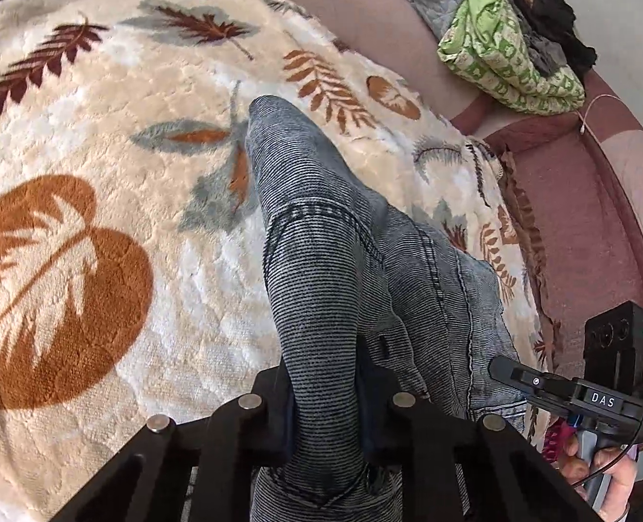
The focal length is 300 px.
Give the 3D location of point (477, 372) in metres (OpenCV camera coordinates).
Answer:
(0.106, 0.076, 0.173)

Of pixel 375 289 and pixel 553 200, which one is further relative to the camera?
pixel 553 200

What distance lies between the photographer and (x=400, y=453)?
63 mm

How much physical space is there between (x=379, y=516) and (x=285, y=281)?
93 millimetres

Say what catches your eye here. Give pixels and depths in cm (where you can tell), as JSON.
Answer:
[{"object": "plush leaf-patterned blanket", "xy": [80, 166], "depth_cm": 11.9}, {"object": "bed", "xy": [590, 235]}]

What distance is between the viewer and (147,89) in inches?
6.33

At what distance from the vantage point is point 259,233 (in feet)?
0.58

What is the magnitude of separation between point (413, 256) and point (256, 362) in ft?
0.35

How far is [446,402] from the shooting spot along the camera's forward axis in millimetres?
138

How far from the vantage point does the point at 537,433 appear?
360 mm

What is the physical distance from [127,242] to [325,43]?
0.40 meters

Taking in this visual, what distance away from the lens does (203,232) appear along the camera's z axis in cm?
15.7

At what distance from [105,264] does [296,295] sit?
98mm

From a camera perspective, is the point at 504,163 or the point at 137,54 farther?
the point at 504,163

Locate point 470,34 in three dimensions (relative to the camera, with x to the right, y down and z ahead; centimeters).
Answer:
(27.5, -42.3, 38.3)

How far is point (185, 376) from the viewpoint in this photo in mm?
121

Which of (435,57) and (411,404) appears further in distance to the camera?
(435,57)

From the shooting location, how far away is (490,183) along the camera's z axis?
1.970 ft
